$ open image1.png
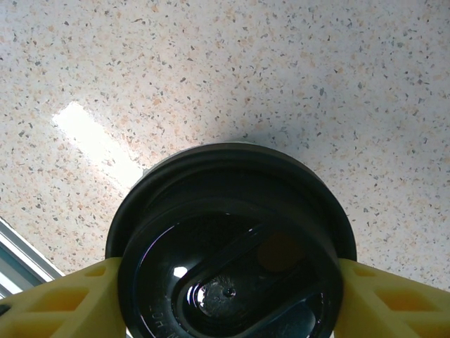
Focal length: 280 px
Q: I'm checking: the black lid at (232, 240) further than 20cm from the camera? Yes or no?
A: No
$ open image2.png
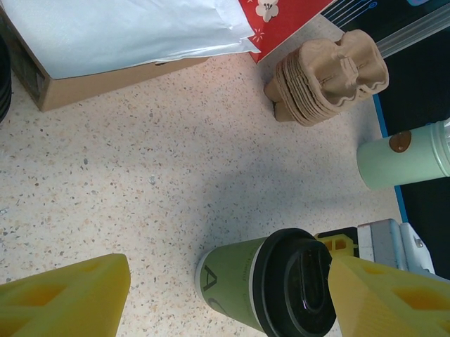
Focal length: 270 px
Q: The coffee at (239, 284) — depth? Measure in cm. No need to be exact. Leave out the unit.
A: 21
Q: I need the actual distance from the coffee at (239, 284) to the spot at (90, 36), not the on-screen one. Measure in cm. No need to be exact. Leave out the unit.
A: 24
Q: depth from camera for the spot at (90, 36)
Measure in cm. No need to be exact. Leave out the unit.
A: 23
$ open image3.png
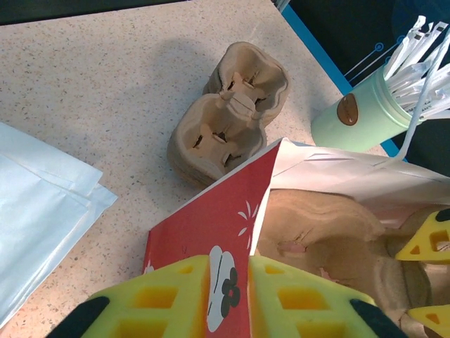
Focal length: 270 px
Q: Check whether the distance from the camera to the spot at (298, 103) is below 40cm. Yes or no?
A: No
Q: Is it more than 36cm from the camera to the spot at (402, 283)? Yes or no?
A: No
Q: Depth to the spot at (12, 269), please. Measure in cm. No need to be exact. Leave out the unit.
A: 22
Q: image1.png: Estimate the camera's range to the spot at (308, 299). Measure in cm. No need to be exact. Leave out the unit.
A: 8
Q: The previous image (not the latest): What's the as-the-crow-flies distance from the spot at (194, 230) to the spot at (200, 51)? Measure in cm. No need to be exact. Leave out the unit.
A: 18
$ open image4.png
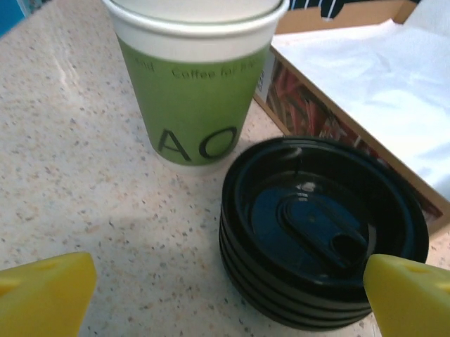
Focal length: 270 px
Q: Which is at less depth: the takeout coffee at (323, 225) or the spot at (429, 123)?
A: takeout coffee at (323, 225)
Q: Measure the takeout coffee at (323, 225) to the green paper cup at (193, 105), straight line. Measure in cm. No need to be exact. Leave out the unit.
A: 9
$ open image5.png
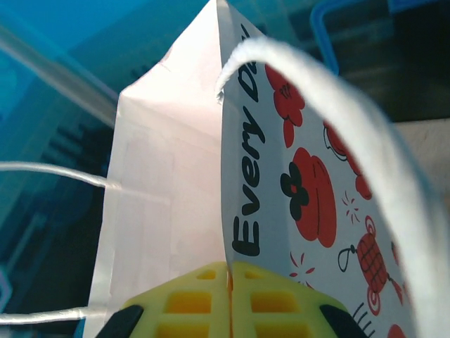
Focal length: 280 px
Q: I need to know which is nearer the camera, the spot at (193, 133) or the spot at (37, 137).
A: spot at (193, 133)
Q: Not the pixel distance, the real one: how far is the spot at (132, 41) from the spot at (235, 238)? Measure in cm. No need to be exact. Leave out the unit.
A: 59
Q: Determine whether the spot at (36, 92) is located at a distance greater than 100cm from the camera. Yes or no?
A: No
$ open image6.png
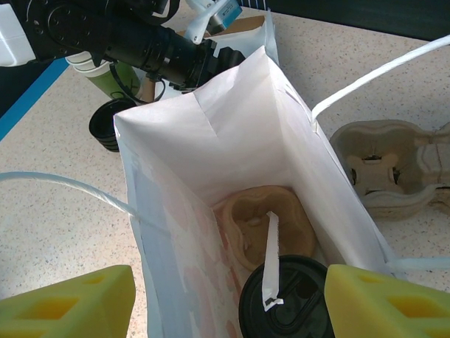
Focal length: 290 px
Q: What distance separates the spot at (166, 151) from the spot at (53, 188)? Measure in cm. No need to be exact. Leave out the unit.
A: 40
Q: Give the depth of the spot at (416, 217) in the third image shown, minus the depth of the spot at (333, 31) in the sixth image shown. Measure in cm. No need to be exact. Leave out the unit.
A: -34
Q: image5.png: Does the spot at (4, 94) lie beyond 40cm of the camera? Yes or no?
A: Yes
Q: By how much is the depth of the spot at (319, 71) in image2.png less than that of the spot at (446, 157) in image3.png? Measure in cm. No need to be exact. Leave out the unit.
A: 17
